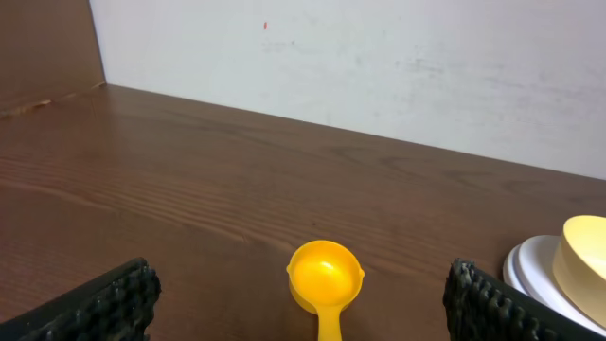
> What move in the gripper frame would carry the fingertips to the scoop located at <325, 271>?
Go 2 centimeters to the right, 15 centimeters down and 16 centimeters forward.
